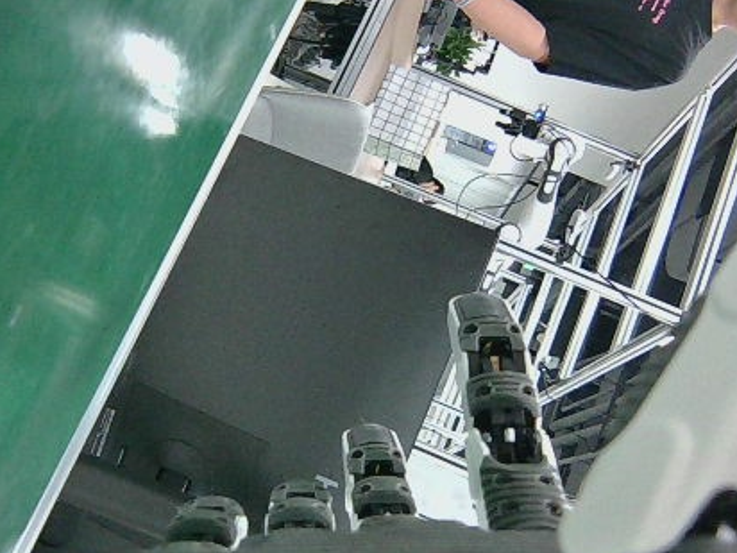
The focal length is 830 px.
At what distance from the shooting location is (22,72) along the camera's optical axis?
0.136 meters

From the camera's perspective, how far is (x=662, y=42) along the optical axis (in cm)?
173.8

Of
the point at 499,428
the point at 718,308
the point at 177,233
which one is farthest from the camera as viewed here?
the point at 177,233

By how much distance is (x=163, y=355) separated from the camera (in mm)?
639

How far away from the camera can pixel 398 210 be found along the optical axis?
617 millimetres

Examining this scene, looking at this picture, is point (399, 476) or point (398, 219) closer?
point (399, 476)

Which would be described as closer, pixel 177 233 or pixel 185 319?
pixel 177 233

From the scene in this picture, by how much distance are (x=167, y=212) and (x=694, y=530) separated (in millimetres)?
216

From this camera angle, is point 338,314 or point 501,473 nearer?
point 501,473

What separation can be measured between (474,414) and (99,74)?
0.112 metres

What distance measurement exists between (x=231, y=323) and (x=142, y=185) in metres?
0.415

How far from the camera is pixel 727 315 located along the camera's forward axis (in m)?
0.073

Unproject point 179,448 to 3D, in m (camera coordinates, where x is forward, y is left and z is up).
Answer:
(0.635, 0.147, -0.134)

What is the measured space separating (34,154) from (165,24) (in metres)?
0.057

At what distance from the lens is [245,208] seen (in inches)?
24.95

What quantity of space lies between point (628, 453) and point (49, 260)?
0.144 meters

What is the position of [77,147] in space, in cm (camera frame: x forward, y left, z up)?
(17.2, 6.1, 2.7)

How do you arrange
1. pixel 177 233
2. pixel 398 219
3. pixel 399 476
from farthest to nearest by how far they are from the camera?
1. pixel 398 219
2. pixel 177 233
3. pixel 399 476

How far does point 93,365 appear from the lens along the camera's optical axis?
9.91 inches

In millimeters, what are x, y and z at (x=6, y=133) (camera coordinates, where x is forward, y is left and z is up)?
(139, 61, 24)

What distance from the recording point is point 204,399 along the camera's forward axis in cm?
63.3

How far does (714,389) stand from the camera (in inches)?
2.80

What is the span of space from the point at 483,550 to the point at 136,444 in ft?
1.934
